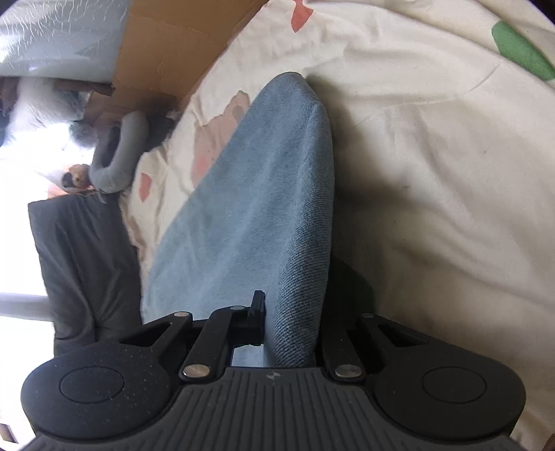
Give me the depth of the spot at x=67, y=193. -> Approximately 27.1 in.
I want to know how far the spot at x=84, y=113 is from the camera. -> Maybe 20.8 in.
How long would a straight line from the spot at x=358, y=194 to the spot at x=176, y=44 be? -> Roughly 19.4 in in a straight line.
What's the camera's distance to the spot at x=358, y=194? -> I'd say 5.6 in.
depth check: the spot at x=101, y=185 vs the spot at x=176, y=44, which is farther -> The more distant is the spot at x=101, y=185.
